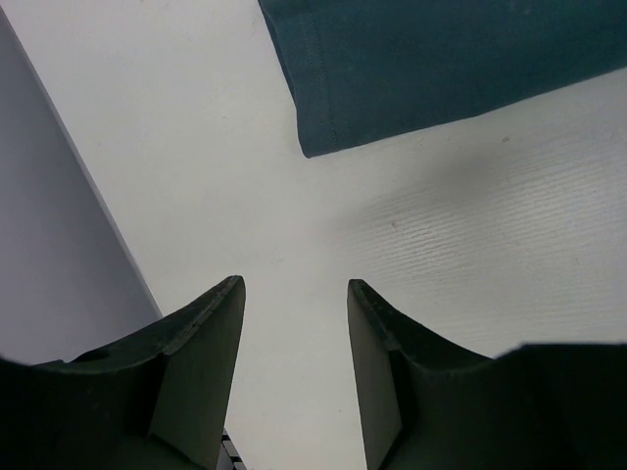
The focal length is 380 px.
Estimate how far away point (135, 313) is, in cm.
36.0
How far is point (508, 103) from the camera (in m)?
0.18
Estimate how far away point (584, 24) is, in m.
0.16
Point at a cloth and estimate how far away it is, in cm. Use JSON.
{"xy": [377, 69], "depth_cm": 19.6}
